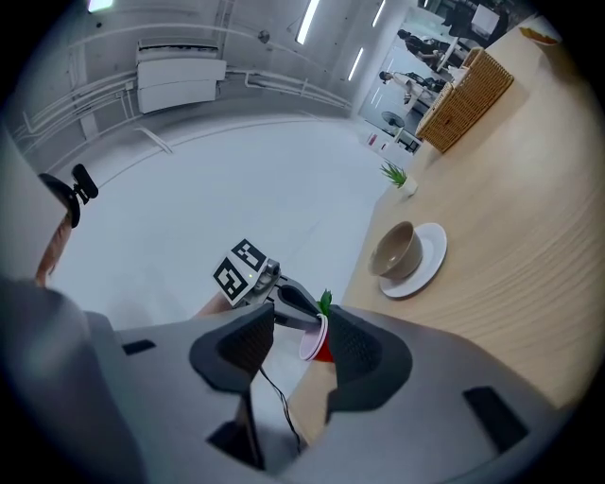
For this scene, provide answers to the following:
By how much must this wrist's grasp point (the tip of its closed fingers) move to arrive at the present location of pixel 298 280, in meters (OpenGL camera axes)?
(-0.008, -0.098, -0.374)

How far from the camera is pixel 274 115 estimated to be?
5.744 ft

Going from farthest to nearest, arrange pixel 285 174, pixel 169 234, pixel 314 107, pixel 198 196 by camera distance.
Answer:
pixel 314 107 → pixel 285 174 → pixel 198 196 → pixel 169 234

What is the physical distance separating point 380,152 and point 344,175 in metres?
1.576

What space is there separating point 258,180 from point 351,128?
3517 millimetres

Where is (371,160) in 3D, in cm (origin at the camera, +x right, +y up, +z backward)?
(89.2, 99.3, -162.8)

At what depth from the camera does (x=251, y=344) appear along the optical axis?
0.221 feet

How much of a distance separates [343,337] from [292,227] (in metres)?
0.548

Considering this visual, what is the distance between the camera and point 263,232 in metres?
0.552

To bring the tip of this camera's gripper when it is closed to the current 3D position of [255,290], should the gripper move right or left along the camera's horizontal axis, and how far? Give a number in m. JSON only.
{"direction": "left", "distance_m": 0.067}

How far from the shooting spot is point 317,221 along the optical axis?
2.192 feet

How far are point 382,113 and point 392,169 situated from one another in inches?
186.13

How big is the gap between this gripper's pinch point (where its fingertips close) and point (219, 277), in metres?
0.155

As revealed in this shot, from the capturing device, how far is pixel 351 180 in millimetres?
1052

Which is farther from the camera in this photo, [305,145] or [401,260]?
[305,145]

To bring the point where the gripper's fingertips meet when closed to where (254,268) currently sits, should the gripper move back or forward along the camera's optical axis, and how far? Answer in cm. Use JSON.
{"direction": "forward", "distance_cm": 10.2}

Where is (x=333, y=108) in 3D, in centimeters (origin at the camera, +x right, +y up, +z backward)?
(91.4, 381.3, -335.2)

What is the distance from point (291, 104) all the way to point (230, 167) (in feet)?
9.930

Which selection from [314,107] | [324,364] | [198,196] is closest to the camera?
[324,364]

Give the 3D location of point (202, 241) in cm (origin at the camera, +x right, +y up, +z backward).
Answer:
(-36.0, -1.8, -45.6)

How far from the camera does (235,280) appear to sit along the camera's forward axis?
193 mm

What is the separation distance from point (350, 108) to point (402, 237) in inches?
215.74

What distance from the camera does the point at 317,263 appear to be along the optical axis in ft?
1.771

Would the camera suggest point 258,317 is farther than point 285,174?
No

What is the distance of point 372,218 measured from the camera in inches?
27.30

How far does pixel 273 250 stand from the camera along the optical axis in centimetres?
51.8

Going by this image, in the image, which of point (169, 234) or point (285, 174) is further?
point (285, 174)
